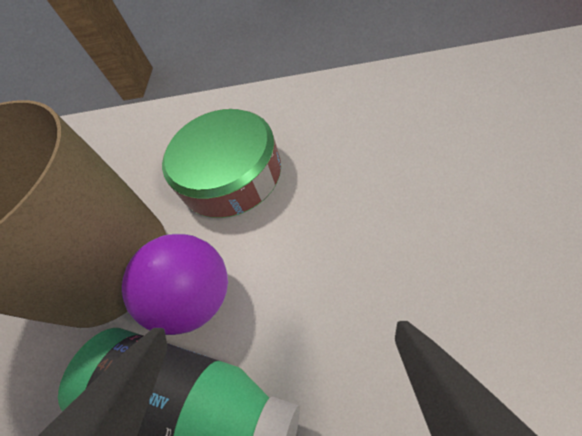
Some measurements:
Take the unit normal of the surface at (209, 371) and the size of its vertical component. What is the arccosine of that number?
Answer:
50°
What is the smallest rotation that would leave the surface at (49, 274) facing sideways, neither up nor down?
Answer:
1°
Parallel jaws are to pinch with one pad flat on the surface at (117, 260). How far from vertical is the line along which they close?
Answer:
88°
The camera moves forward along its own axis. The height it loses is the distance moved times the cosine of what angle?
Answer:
32°
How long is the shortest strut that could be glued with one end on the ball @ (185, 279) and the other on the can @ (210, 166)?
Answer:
2.9 centimeters
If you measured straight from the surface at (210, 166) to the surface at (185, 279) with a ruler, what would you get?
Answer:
8.8 centimeters
